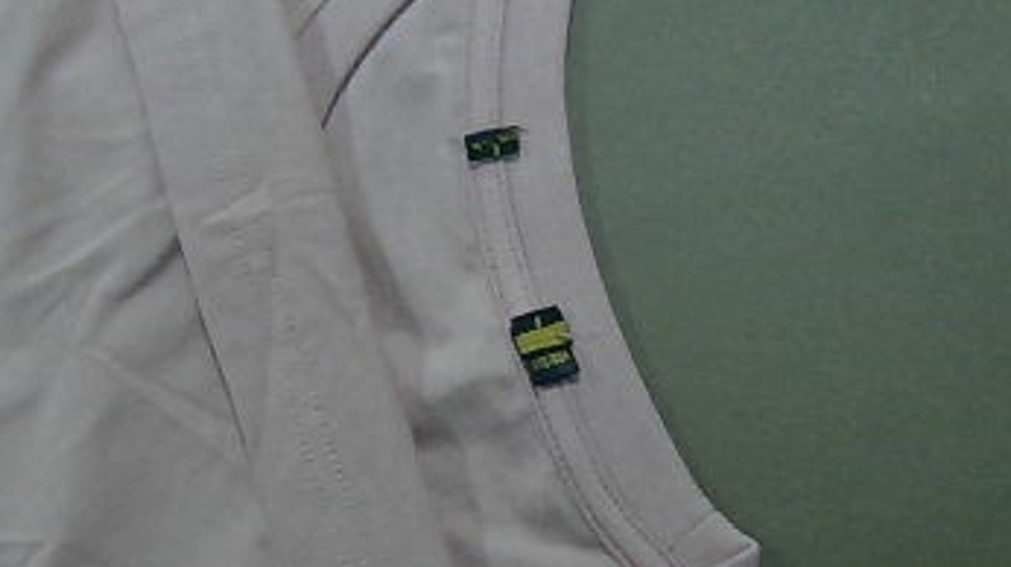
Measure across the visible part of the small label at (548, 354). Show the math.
Physical size ≈ 1.7 cm
Edges: (534, 310), (557, 380)
Size in pixels = √((557 − 534)² + (380 − 310)²) = 74 px
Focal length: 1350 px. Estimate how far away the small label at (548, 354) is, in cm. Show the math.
Depth = focal length × physical size / size in pixels = 1350 × 1.7 / 74 = 31.0 cm
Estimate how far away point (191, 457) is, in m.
0.31
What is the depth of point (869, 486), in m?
0.29
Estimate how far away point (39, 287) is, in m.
0.33
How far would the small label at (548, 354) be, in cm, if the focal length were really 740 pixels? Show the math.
Depth = focal length × physical size / size in pixels = 740 × 1.7 / 74 = 17.0 cm
